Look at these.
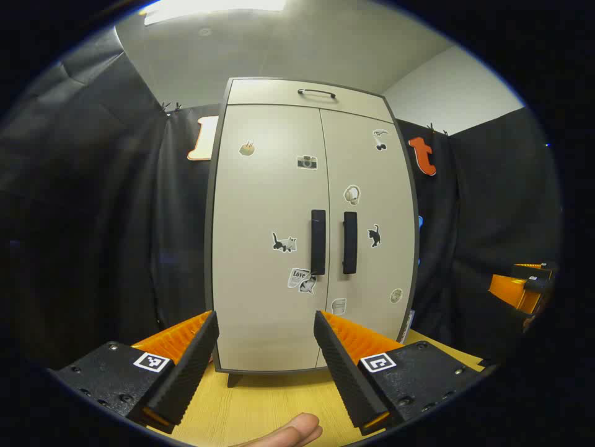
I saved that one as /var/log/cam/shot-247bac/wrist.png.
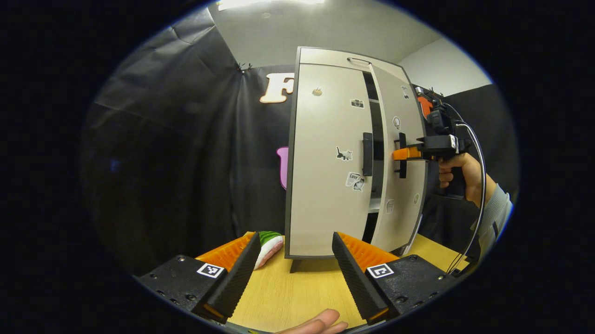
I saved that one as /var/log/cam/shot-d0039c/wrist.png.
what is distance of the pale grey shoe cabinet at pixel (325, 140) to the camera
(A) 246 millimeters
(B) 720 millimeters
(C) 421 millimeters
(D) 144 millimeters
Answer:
C
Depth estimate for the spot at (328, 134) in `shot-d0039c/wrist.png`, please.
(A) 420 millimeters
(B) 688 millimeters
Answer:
A
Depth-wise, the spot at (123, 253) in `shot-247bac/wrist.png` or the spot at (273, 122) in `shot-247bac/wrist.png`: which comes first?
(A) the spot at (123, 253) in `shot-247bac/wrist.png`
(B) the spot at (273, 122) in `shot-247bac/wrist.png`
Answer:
B
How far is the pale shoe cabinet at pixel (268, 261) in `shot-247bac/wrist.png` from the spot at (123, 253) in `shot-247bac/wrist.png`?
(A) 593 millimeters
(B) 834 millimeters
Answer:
A
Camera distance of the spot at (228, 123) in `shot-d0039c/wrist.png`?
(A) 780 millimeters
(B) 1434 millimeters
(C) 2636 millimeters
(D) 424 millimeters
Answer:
A
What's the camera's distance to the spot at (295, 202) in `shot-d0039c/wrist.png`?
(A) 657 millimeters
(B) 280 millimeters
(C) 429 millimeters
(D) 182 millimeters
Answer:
C
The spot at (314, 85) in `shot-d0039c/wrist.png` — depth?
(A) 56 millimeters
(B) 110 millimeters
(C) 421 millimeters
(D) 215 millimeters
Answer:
C
